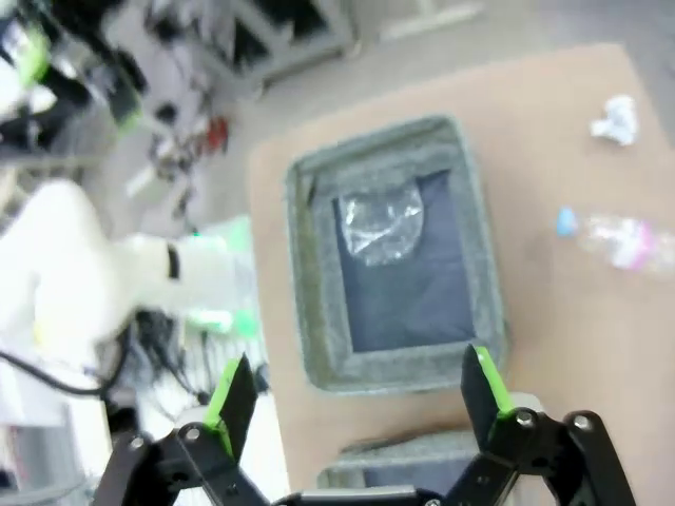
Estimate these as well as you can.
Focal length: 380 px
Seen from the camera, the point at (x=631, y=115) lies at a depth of 33.7 cm.
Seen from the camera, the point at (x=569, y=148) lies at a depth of 39.7 cm.
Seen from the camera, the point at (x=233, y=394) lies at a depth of 12.0 cm.
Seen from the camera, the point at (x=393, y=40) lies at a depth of 151.0 cm.
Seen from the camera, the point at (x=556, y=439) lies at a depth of 8.6 cm.
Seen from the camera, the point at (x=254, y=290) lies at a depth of 72.5 cm.
